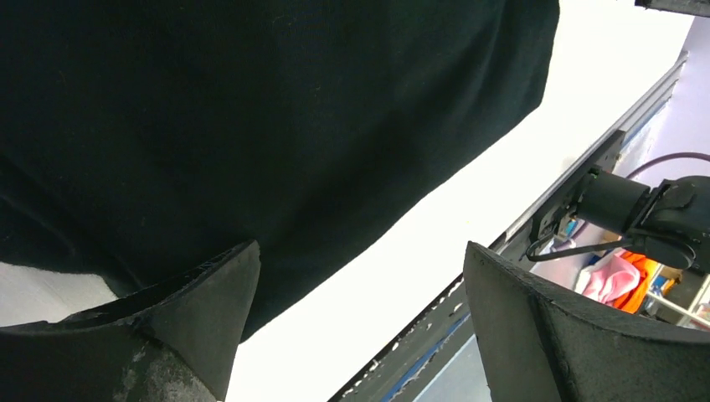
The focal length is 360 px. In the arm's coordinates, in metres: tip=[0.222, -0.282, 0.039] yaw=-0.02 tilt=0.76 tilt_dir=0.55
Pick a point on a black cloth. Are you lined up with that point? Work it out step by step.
Black cloth: pixel (218, 121)
Going straight down, the gripper lands at: (333, 228)
Error right in the picture ~ -0.043 m
Error up in the picture ~ 0.056 m
Picture right, in the arm's axes = (cos(yaw), sin(yaw)) = (cos(-0.02), sin(-0.02)) = (1.000, -0.020)
Picture up, in the arm's axes = (-sin(yaw), cos(yaw)) = (0.020, 1.000)
Move = error right * picture right + error up * picture up = -0.043 * (1.000, -0.020) + 0.056 * (0.020, 1.000) = (-0.042, 0.057) m
New position = tip + move = (0.222, -0.282) + (-0.042, 0.057) = (0.180, -0.225) m
Distance to move = sqrt((-0.042)**2 + 0.057**2) = 0.071 m
Lined up (within 0.02 m)? 0.071 >= 0.02, so no
